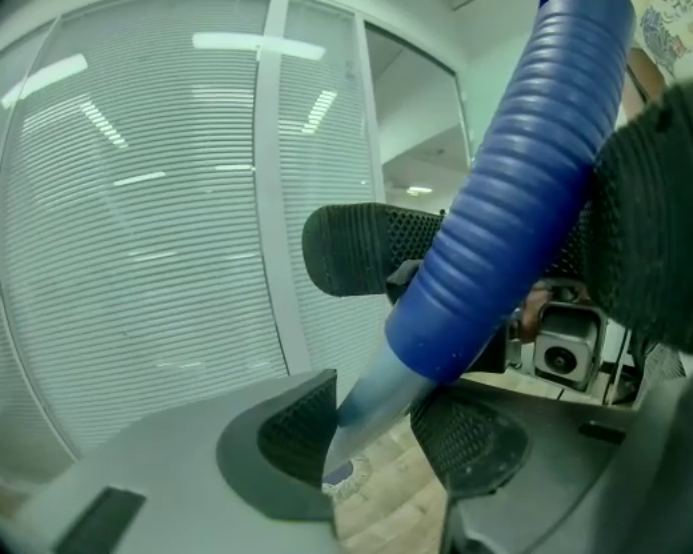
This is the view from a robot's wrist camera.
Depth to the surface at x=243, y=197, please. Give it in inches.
25.4 inches

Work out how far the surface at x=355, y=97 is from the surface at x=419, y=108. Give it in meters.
1.975 meters

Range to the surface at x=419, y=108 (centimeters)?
198.2 centimeters

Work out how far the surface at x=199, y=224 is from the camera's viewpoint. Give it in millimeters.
593 millimeters

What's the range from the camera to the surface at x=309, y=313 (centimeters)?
80.0 centimeters

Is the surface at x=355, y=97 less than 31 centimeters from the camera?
Nope

